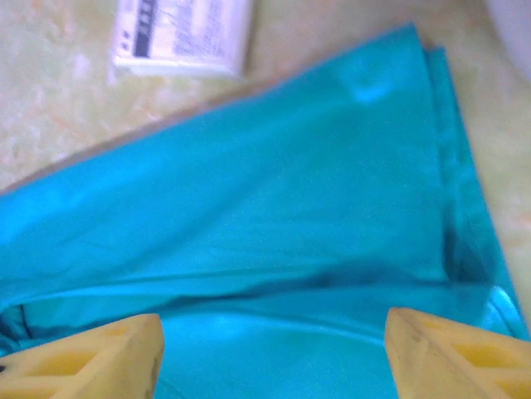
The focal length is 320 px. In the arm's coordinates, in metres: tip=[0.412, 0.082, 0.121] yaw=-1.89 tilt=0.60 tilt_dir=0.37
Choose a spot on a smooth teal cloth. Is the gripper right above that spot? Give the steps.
Smooth teal cloth: pixel (274, 208)
Spot straight below the gripper: (344, 263)
Gap right in the image ≈ -0.043 m
Gap up in the image ≈ 0.033 m
Image right, in the arm's axes = (cos(yaw), sin(yaw)) = (cos(-1.89), sin(-1.89)) = (-0.314, -0.949)
Image up, in the arm's axes = (-sin(yaw), cos(yaw)) = (0.949, -0.314)
Move = gap right * image right + gap up * image up = -0.043 * (-0.314, -0.949) + 0.033 * (0.949, -0.314) = (0.045, 0.030) m
New position = tip + move = (0.412, 0.082) + (0.045, 0.030) = (0.457, 0.112) m
Distance to move = sqrt(0.045^2 + 0.030^2) = 0.054 m
Lined up (within 0.02 m)? 0.054 >= 0.02, so no
